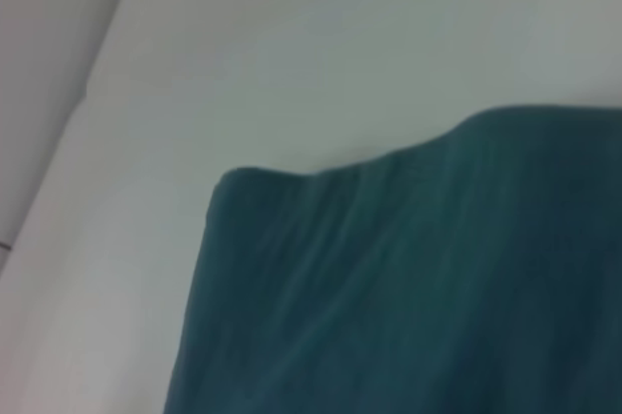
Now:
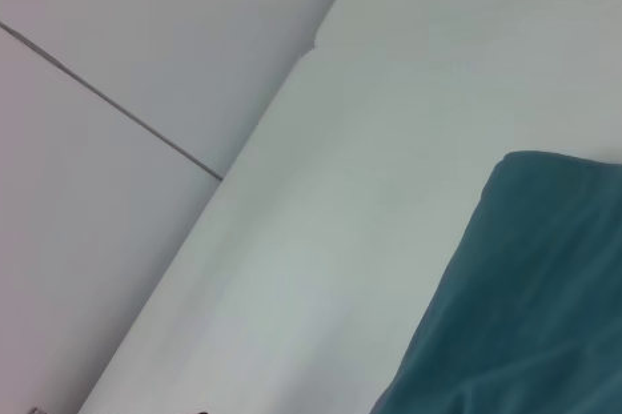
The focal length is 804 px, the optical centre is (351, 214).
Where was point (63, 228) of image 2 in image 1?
out of view
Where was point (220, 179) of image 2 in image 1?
[9, 248]
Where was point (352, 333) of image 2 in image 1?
[139, 382]
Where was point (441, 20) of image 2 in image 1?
[192, 55]
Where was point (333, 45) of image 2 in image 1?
[102, 93]
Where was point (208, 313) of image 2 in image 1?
[8, 391]
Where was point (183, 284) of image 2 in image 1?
out of view
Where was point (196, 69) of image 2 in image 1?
out of view
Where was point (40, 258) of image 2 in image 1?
out of view
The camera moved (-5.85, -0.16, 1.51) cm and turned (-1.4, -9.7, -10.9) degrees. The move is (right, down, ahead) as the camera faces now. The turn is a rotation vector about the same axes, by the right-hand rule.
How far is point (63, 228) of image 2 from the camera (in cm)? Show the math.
Match in image 1: out of view, so can't triangulate
Estimated depth ≈ 74.9 cm
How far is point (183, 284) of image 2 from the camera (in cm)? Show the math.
Match in image 1: out of view, so can't triangulate
Estimated depth ≈ 72.6 cm
